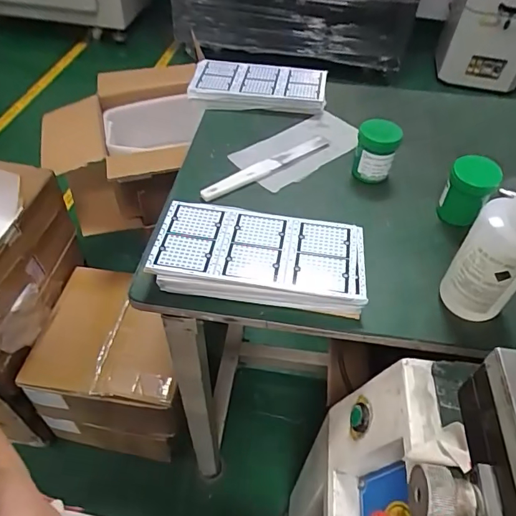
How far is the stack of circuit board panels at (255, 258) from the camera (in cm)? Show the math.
Opposite edges: (153, 242), (365, 272)
Physical size ≈ 26.8 cm
Size in the image = √((365 - 153)² + (272 - 242)²) = 214 px
Focal length ≈ 440 px
Distance = focal length × physical size / size in the image = 440 × 26.8 / 214 = 55.1 cm
